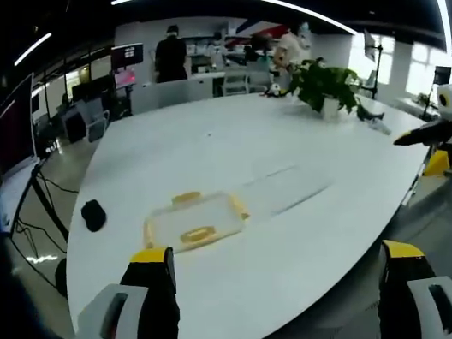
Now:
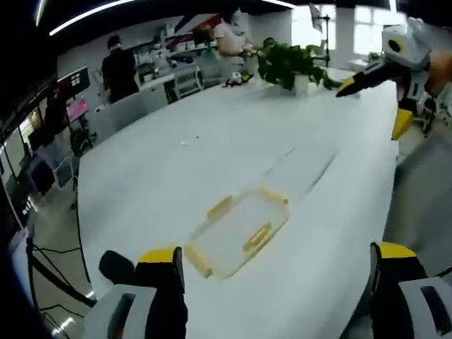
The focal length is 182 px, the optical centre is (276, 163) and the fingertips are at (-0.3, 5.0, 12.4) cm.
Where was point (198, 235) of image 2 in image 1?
[159, 214]
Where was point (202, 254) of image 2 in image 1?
[152, 230]
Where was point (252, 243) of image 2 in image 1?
[188, 237]
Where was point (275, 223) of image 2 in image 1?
[222, 229]
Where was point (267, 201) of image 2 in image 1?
[229, 209]
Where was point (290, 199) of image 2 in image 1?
[252, 214]
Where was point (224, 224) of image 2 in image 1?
[184, 214]
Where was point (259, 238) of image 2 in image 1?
[198, 236]
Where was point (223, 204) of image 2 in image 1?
[189, 196]
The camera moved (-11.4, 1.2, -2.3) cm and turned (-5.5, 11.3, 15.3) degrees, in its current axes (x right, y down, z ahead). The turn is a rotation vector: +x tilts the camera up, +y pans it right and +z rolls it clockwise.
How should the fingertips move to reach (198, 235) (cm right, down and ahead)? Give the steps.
Same point in image 1: (159, 214)
Lens distortion: too large to triangulate
Depth ≈ 28.6 cm
Right of the camera ≈ -14.1 cm
Down from the camera ≈ 13.0 cm
Offset = (right, down, depth) - fingertips = (-14.1, 13.0, 28.6) - (-0.3, 5.0, 12.4) = (-13.8, 8.0, 16.2) cm
Would closing now pinch that exact spot? no
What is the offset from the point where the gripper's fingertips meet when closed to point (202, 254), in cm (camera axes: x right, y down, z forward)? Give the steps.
Same point in image 1: (152, 230)
Lens distortion: too large to triangulate
Depth ≈ 25.8 cm
Right of the camera ≈ -12.3 cm
Down from the camera ≈ 15.1 cm
Offset = (right, down, depth) - fingertips = (-12.3, 15.1, 25.8) - (-0.3, 5.0, 12.4) = (-12.0, 10.1, 13.4) cm
Would closing now pinch that exact spot? no
